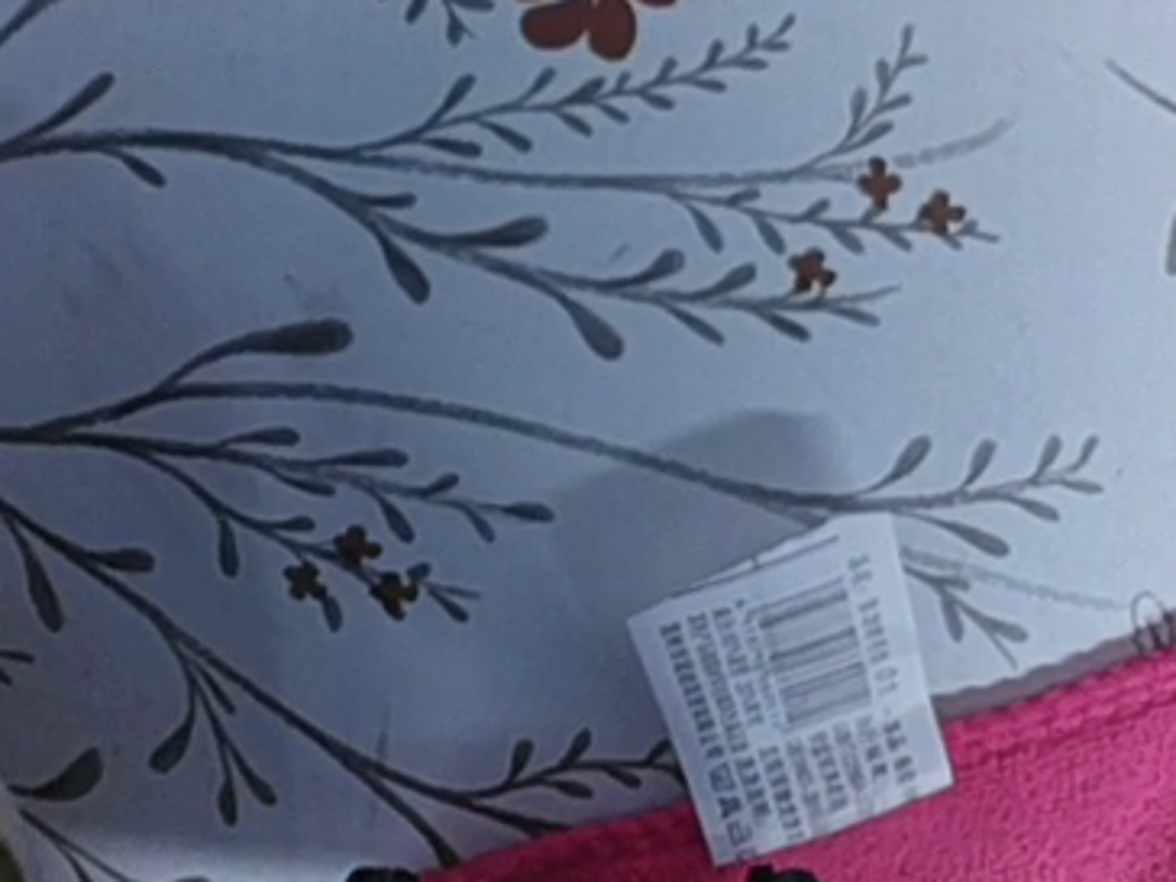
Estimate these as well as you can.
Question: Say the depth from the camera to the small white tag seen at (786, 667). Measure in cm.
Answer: 10.3 cm.

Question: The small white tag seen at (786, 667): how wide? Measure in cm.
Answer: 2.6 cm.

